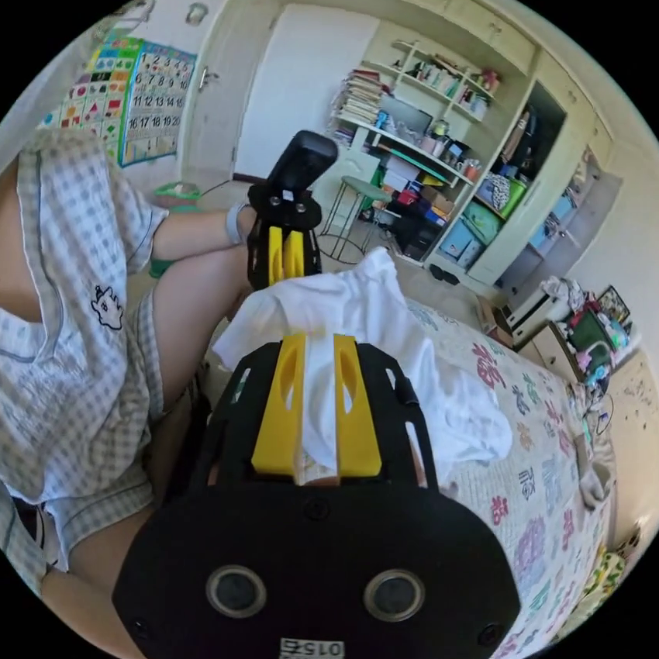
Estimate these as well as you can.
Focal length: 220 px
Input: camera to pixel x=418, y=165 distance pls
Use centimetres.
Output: 164.0 centimetres
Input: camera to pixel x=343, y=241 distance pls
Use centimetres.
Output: 186.1 centimetres
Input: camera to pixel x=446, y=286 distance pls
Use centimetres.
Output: 212.9 centimetres
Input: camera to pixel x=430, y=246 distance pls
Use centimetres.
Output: 201.9 centimetres
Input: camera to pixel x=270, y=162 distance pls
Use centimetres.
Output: 201.9 centimetres
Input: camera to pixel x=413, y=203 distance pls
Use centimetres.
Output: 205.0 centimetres
